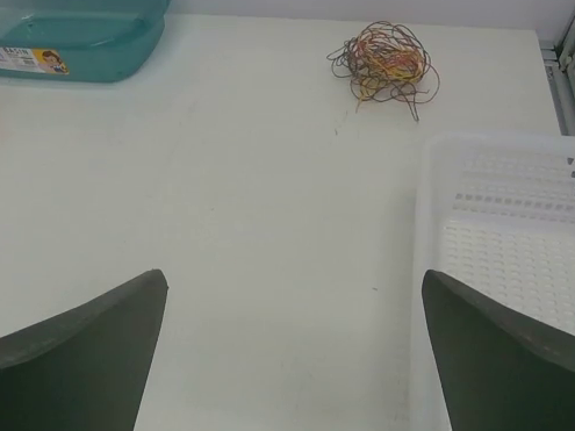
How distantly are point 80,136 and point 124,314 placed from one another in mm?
610

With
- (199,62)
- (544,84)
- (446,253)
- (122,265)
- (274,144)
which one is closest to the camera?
(446,253)

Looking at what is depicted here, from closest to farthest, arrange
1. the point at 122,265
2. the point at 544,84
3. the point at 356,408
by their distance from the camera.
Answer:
the point at 356,408
the point at 122,265
the point at 544,84

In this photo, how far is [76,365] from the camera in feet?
0.298

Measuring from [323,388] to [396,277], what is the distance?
14.1 cm

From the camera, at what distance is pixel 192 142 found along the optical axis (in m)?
0.630

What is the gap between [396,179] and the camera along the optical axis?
56.6 cm

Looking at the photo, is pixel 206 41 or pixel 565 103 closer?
pixel 565 103

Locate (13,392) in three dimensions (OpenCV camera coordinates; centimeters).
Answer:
(-4.4, 2.8, 7.1)

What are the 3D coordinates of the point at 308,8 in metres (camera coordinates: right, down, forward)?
(0.037, -0.365, 0.804)

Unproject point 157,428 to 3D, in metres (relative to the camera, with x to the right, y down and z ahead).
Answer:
(-0.117, 0.191, 0.402)

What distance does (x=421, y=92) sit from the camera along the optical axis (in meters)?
0.673

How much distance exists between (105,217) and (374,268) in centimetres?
32.9

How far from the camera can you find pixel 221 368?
432 mm

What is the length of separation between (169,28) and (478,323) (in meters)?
0.848

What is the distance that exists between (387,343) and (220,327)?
0.167 metres

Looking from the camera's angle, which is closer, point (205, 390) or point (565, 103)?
point (205, 390)

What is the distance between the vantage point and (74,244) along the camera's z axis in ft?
1.750

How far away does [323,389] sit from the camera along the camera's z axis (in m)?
0.414

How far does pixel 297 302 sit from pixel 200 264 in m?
0.119

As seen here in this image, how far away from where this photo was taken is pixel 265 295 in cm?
47.4

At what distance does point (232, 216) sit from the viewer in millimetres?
542

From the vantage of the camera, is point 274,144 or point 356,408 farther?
point 274,144
